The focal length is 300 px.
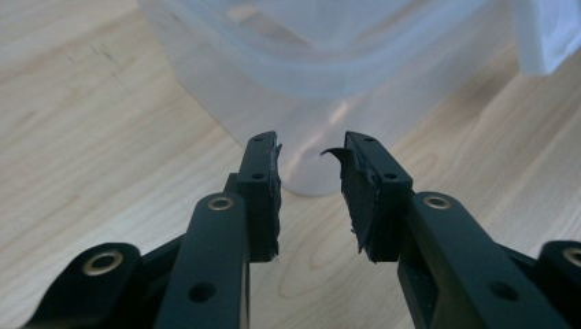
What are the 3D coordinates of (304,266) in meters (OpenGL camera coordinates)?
(0.008, -0.055, -0.158)

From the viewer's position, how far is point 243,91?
8.67 inches

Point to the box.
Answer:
(322, 82)

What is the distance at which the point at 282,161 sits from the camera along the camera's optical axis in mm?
191

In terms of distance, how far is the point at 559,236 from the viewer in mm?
160

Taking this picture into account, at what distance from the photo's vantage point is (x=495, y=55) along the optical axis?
9.25 inches

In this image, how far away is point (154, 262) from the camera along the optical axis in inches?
2.63

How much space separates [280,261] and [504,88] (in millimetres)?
204

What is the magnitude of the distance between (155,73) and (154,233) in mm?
135

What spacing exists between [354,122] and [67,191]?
0.191 m

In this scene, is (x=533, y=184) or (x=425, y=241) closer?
(x=425, y=241)

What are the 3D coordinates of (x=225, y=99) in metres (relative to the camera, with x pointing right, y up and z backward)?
(-0.047, 0.047, -0.218)

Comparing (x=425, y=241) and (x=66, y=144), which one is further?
(x=66, y=144)

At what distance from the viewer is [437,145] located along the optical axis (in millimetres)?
194

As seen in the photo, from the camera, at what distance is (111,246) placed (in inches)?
2.52

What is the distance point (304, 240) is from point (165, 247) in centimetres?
10.4

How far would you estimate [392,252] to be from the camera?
8.7cm

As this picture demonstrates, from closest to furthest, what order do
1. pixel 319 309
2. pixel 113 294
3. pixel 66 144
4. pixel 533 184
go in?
1. pixel 113 294
2. pixel 319 309
3. pixel 533 184
4. pixel 66 144
